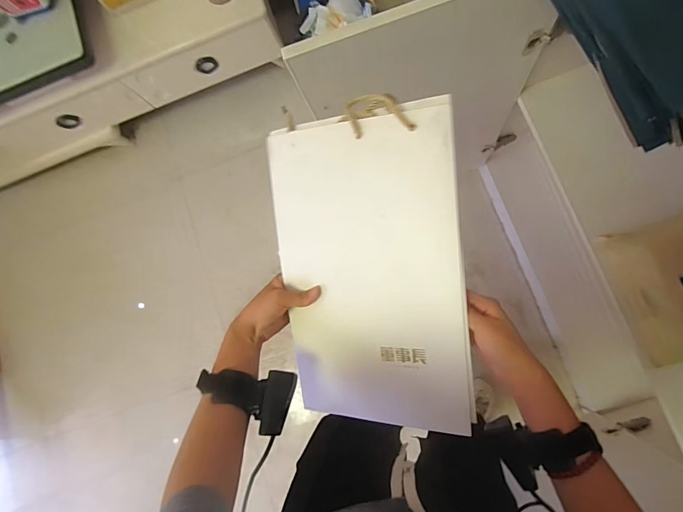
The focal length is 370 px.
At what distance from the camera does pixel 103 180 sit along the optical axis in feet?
5.353

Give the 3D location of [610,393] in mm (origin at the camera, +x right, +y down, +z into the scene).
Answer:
(797, 406, 1032)

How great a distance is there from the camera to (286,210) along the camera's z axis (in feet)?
1.519

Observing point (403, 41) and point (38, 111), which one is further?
point (38, 111)

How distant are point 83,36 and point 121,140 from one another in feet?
1.449

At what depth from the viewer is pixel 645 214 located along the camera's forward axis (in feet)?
2.194

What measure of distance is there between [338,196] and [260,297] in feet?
0.507

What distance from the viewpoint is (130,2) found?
1.244 meters

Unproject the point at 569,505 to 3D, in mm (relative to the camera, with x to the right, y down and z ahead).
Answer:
(215, 236, 333)

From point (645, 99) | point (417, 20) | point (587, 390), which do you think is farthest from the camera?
point (587, 390)

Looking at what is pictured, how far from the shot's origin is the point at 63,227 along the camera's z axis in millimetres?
1721

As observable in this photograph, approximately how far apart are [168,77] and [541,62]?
1204 mm

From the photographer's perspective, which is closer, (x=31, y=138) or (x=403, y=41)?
(x=403, y=41)

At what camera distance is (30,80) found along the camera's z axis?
1298mm

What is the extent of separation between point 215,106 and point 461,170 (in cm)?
98.8

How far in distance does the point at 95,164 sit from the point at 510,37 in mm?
1603

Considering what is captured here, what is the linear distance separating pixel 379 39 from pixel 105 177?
126.9 cm

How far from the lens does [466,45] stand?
962 millimetres

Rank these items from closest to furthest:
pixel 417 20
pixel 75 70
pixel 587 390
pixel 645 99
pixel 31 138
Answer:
pixel 645 99 → pixel 417 20 → pixel 587 390 → pixel 75 70 → pixel 31 138

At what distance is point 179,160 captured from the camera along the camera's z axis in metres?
1.590

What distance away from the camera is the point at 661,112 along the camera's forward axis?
1.223 feet

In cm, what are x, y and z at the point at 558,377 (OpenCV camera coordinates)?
(74.6, 41.8, 121.4)

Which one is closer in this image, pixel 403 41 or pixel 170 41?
pixel 403 41
